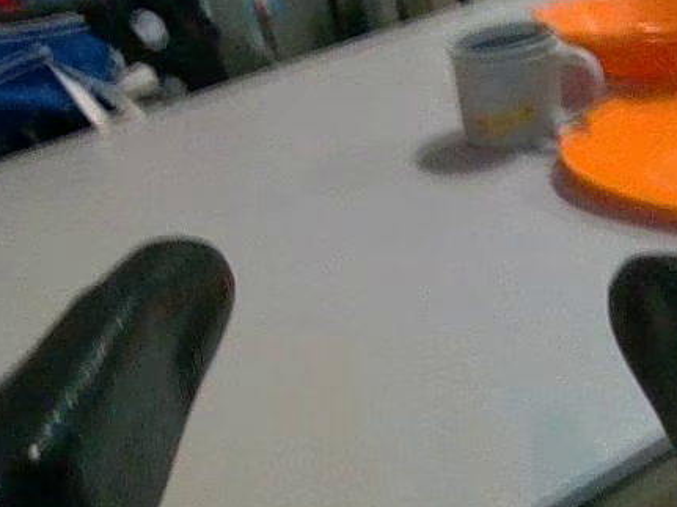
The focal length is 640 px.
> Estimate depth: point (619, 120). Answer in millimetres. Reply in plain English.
It's about 448 mm away.
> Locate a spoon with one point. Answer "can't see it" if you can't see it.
can't see it
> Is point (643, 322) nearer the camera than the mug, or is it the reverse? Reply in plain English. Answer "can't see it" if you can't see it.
That would be point (643, 322).
